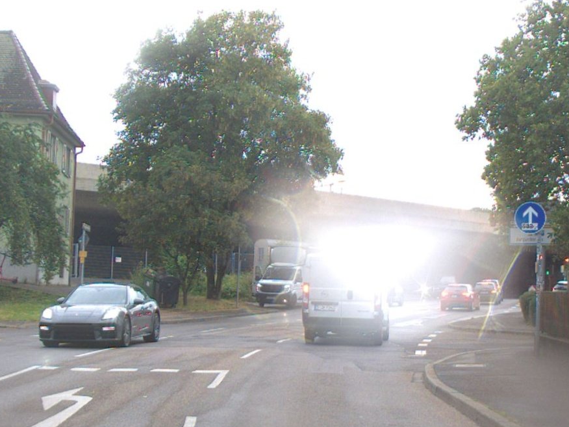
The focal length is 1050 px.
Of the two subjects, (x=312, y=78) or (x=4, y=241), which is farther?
(x=312, y=78)

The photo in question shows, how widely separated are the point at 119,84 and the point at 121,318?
31204mm

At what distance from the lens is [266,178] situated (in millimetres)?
52558

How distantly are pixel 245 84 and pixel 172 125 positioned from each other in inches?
160

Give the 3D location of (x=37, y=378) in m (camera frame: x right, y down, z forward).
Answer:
(-3.89, 2.49, 16.48)

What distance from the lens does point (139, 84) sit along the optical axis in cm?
5398

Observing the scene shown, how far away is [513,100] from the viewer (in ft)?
133

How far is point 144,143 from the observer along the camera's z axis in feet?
180

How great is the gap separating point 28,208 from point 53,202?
3389 mm

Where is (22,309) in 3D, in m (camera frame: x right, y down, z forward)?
(-9.82, 3.44, 39.25)

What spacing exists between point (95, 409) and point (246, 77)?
1608 inches

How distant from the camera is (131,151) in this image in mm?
52190

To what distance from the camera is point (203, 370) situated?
60.0ft

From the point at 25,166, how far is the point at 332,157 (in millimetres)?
17882

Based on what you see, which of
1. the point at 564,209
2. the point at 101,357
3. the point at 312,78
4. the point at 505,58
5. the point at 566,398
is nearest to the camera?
the point at 566,398

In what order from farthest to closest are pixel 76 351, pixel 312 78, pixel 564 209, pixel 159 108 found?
1. pixel 312 78
2. pixel 159 108
3. pixel 564 209
4. pixel 76 351

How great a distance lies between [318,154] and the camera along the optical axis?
5486 cm

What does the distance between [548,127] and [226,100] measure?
17054 mm

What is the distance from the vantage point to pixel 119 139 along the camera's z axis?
53371mm

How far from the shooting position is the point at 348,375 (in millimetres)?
17919

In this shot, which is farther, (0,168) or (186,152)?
(186,152)

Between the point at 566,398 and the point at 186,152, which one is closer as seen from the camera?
the point at 566,398

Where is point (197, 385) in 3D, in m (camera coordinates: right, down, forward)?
(-1.31, 2.48, 15.76)
